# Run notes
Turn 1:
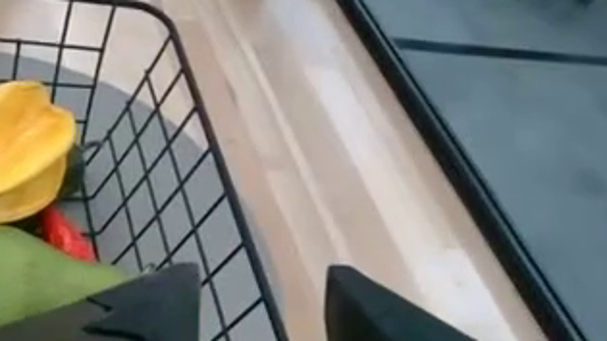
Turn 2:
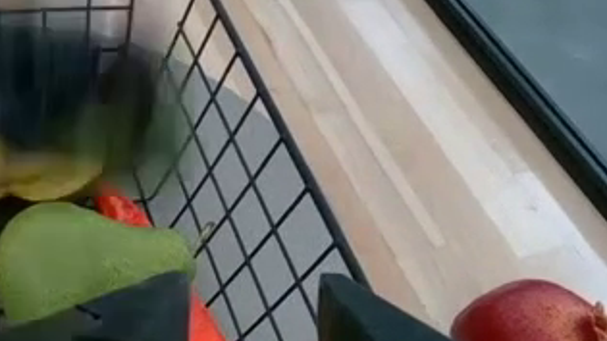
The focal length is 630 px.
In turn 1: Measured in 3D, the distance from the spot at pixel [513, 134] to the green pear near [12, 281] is 258 cm.
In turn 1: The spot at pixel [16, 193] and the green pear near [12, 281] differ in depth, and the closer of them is the green pear near [12, 281].
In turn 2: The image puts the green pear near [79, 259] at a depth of 26 cm.
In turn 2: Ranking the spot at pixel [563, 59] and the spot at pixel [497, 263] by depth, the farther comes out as the spot at pixel [563, 59].
